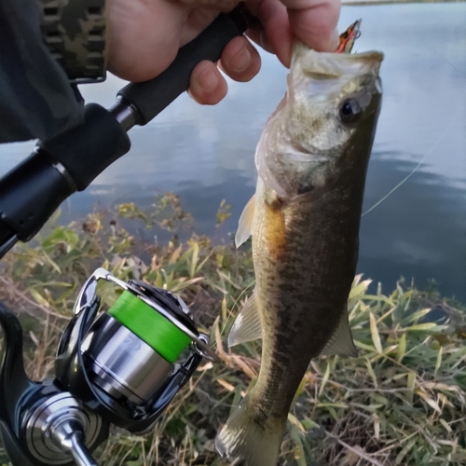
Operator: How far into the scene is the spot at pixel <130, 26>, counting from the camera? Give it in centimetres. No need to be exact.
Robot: 38cm
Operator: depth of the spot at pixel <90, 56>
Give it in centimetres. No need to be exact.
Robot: 34cm
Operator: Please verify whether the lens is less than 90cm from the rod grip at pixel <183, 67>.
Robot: yes
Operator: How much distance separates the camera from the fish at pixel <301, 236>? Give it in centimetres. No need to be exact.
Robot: 38cm
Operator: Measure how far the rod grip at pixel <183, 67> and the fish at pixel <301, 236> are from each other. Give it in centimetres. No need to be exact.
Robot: 12cm
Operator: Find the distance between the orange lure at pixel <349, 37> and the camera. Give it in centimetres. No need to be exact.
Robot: 38cm
